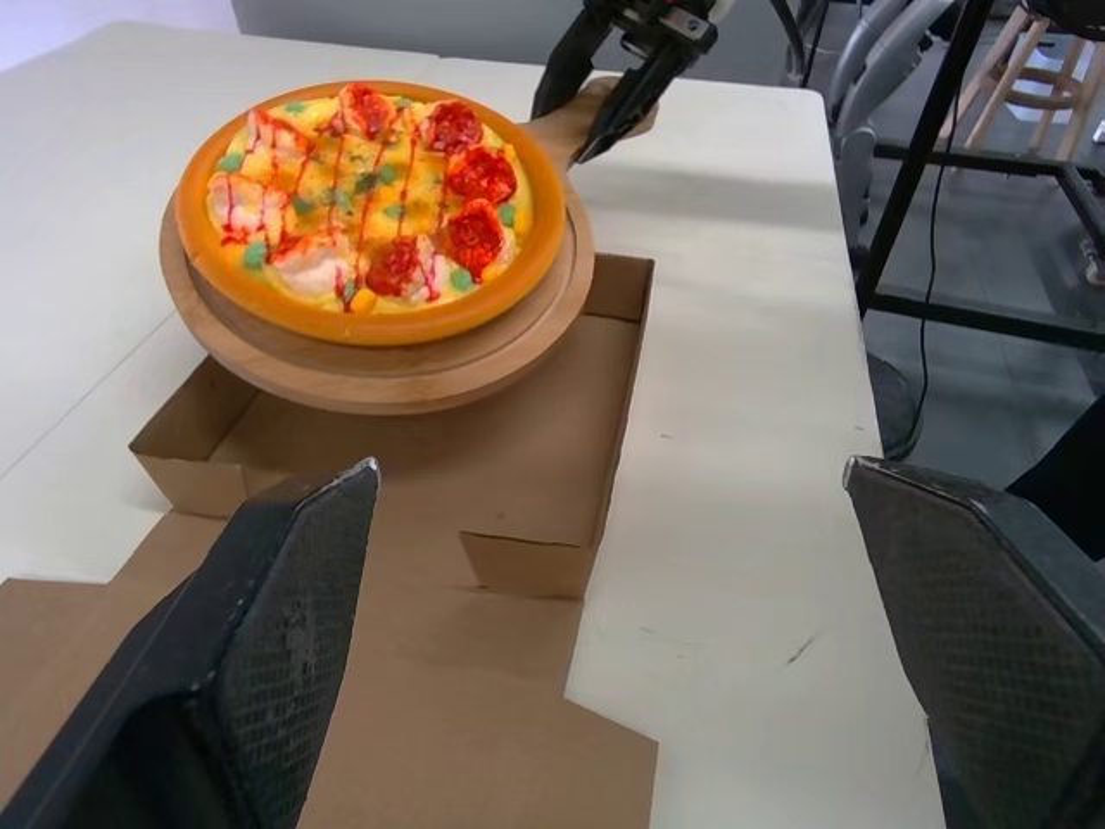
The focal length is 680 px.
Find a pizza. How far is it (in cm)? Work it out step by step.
Pixel: (366, 202)
Endpoints: (206, 219), (528, 181)
Apparent size = √((528 − 206)² + (219 − 181)²) = 324 px
Real size ≈ 14.1 cm
Distance from the camera = focal length × real size ÷ apparent size = 680 × 14.1 ÷ 324 = 29.6 cm
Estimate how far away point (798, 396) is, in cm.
37.1
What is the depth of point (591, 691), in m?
0.253
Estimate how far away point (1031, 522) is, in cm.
7.1
